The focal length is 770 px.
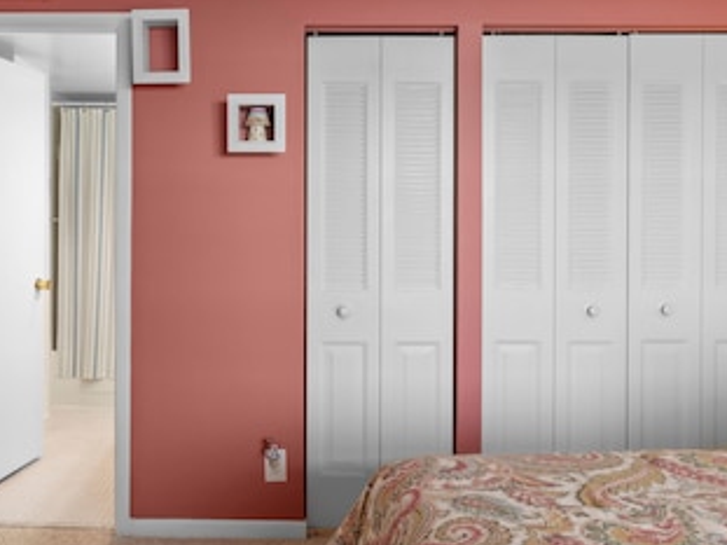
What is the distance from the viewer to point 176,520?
3193 millimetres

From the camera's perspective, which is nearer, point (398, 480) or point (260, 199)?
point (398, 480)

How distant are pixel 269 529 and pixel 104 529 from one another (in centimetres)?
71

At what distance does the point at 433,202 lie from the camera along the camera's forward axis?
10.8 feet

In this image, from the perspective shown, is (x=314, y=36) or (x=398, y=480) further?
(x=314, y=36)

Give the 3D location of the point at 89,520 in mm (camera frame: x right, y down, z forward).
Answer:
(-1209, 1090, 3329)

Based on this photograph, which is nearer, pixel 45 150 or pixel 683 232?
pixel 683 232

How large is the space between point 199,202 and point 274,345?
0.67 meters

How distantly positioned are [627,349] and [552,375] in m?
0.33

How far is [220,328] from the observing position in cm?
319

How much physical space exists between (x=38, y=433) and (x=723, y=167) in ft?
11.8

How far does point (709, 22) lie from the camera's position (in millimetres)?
3333

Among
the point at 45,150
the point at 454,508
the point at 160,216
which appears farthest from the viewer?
the point at 45,150

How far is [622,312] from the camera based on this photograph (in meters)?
3.38

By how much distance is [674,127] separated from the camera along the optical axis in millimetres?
3366

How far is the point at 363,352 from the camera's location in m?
3.27

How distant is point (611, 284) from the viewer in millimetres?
3370

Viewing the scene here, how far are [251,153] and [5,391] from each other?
5.79ft

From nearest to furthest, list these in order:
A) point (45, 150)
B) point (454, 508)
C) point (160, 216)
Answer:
point (454, 508) < point (160, 216) < point (45, 150)

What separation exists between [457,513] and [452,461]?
1.30 ft

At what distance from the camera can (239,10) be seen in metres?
3.13

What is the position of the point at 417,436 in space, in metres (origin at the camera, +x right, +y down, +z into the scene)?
(0.21, 0.68, 3.31)

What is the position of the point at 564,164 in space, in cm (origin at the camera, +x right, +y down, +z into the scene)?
(83, -45, 332)
